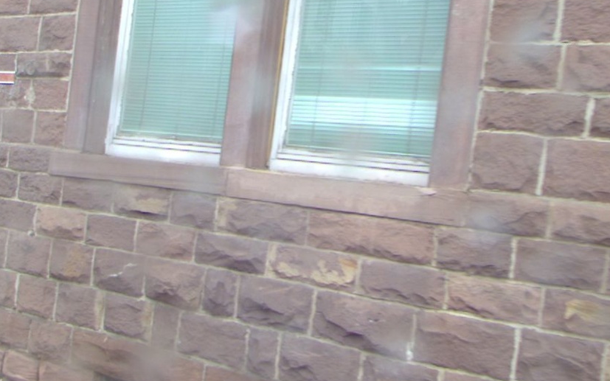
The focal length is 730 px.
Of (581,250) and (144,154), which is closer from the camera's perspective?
(581,250)

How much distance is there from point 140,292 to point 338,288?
1125 mm

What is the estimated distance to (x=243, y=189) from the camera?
137 inches

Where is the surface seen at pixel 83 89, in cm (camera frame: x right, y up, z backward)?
(-124, 55, -406)

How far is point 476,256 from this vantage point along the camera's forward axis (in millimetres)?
2965

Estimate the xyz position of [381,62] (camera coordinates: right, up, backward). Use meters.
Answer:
(0.36, 0.59, -3.52)

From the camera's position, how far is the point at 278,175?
11.8 ft

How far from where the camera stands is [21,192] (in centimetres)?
424

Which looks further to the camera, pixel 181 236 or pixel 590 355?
pixel 181 236

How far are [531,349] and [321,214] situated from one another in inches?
41.5

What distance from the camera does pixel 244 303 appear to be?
11.1 ft

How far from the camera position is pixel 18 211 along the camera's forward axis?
165 inches

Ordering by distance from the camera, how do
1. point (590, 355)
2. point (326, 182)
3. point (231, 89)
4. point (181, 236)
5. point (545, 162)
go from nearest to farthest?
point (590, 355) → point (545, 162) → point (326, 182) → point (181, 236) → point (231, 89)

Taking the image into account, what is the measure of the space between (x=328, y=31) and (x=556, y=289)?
1654 millimetres

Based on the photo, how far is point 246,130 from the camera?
3.57m

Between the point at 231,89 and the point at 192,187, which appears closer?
the point at 192,187

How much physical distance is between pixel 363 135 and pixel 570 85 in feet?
3.25

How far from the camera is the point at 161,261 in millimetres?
3700

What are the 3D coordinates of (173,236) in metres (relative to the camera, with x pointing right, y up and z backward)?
(-0.67, -0.23, -3.66)

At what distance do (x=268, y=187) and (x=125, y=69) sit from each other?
137cm

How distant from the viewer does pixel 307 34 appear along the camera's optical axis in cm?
372

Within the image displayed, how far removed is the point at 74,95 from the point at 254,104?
1212 mm

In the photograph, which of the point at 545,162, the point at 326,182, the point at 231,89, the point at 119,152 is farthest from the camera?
the point at 119,152
